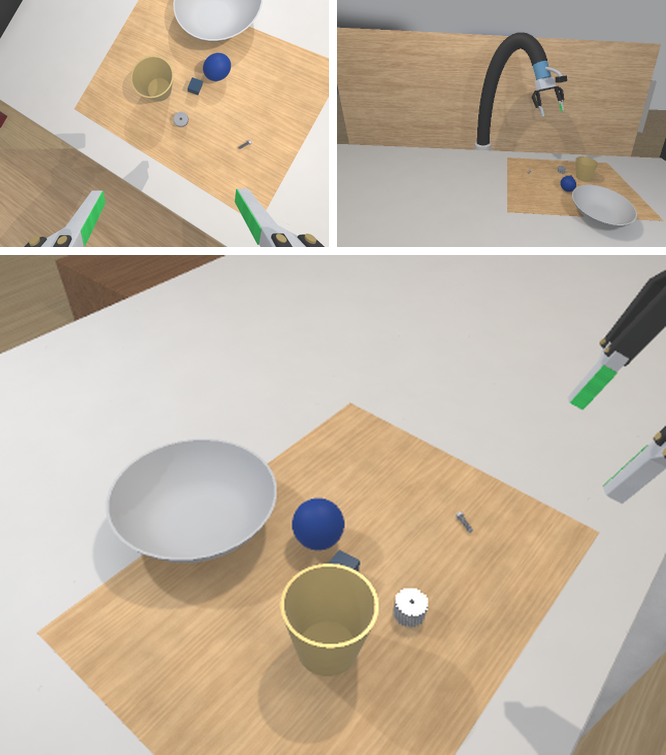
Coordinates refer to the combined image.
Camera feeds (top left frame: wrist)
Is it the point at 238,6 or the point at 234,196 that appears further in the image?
the point at 238,6

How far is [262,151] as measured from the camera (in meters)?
0.347

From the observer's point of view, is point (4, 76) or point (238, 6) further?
point (4, 76)

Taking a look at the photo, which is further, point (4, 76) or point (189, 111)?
point (4, 76)

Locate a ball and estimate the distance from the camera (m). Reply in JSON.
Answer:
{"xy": [217, 66], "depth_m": 0.326}

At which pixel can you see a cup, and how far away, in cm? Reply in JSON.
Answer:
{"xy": [153, 78], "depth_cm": 39.2}

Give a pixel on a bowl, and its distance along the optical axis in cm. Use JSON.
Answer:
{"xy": [216, 17], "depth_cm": 39.1}

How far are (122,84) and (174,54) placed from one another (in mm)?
146

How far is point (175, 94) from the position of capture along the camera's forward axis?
389mm

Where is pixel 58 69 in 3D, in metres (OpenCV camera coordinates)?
(-0.283, -0.144, 0.446)

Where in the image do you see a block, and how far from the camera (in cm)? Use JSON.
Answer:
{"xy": [194, 86], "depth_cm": 35.8}

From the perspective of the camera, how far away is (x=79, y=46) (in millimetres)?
444

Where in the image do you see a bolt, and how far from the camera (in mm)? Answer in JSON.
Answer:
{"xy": [245, 144], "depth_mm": 347}

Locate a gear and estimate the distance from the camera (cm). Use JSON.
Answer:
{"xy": [181, 116], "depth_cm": 35.8}

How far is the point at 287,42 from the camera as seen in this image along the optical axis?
36.4 cm

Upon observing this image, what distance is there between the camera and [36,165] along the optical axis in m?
0.704

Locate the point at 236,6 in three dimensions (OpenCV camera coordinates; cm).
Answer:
(16.4, -26.7, 38.3)

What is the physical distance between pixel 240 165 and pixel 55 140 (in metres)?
1.165

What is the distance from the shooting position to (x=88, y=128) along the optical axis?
1.355 ft

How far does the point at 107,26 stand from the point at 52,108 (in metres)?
0.258

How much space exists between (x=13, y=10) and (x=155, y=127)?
0.545 m

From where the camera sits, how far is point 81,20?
453mm

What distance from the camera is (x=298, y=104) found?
0.346m
